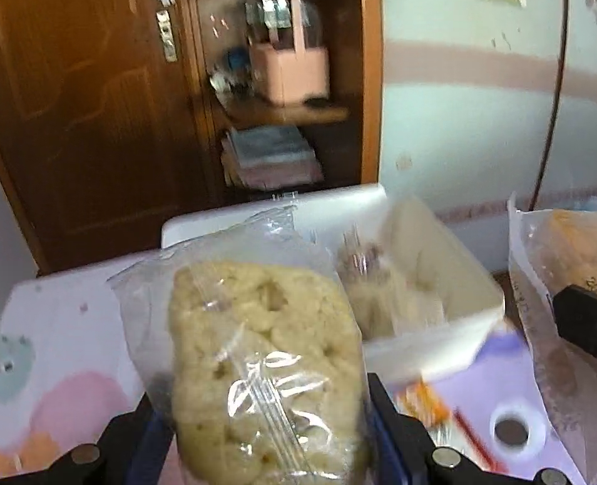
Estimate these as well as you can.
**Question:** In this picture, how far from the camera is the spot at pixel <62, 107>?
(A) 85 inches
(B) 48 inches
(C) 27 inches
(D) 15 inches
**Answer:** B

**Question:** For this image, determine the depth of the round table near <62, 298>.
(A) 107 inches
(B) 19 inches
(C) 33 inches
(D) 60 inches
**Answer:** B

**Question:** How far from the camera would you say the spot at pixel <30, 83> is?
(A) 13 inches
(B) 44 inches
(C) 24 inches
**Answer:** B

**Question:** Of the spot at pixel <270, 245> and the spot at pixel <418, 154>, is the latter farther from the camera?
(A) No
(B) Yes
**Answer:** B

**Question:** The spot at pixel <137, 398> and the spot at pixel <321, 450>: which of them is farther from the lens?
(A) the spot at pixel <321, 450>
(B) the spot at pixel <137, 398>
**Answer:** B

